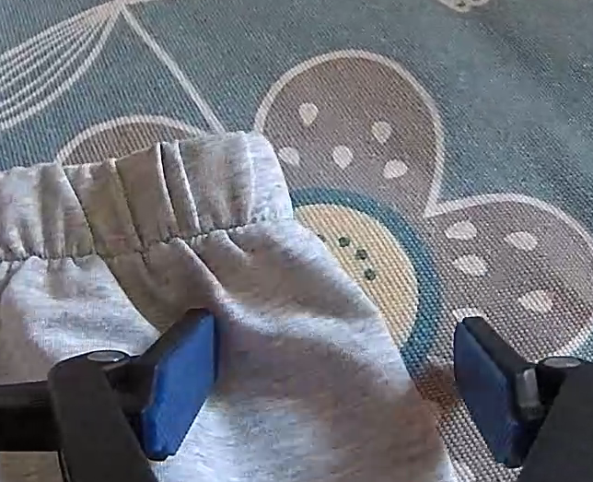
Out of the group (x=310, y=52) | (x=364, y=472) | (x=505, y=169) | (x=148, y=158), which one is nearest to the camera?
(x=364, y=472)

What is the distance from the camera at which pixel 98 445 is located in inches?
2.94

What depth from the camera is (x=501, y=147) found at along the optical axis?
21.1 cm

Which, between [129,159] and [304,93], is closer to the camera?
[129,159]

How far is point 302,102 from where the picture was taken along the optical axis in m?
0.221

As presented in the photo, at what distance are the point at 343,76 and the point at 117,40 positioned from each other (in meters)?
0.085

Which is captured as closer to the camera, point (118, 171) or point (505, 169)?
point (118, 171)

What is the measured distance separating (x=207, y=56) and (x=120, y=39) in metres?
0.036

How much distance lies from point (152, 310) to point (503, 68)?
156 mm

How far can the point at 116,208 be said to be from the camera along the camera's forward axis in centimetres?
15.6

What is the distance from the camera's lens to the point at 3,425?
88mm

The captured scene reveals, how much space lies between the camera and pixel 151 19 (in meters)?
0.245

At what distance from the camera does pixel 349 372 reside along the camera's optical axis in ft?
0.451

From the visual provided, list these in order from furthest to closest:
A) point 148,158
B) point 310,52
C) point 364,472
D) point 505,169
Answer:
point 310,52, point 505,169, point 148,158, point 364,472

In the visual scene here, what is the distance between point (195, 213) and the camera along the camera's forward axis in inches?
6.07

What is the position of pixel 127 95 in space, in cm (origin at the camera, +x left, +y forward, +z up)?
(5.7, 22.2, 4.8)

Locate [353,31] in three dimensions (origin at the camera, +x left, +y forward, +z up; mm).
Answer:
(-20, 242, 76)

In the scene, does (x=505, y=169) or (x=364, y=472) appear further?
(x=505, y=169)

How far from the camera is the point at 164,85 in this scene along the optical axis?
0.737 ft

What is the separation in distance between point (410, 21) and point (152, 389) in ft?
0.624

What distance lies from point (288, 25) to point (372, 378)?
0.497ft

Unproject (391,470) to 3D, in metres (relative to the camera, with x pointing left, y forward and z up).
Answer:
(-0.018, 0.131, -0.046)

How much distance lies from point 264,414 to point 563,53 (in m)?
0.181
